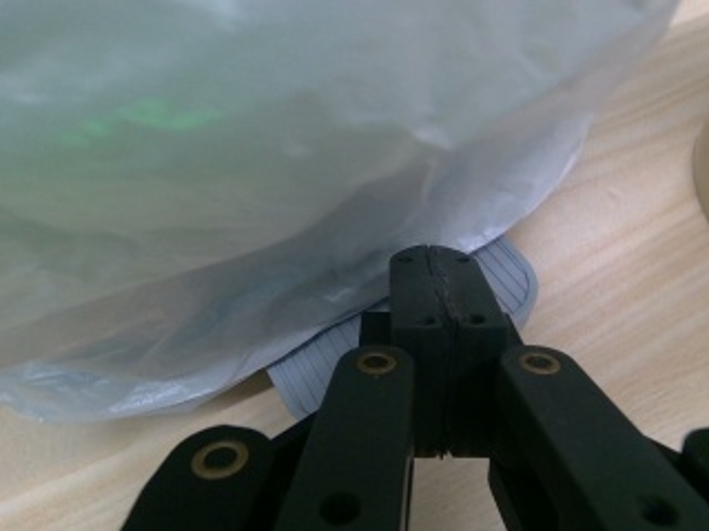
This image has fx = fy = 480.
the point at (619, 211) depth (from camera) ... 6 in
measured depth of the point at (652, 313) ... 5 in
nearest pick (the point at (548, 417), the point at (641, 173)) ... the point at (548, 417)
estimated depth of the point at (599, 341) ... 5 in
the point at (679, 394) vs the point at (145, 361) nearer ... the point at (145, 361)
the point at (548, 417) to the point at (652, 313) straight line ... 4 in
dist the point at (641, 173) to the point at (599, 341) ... 3 in
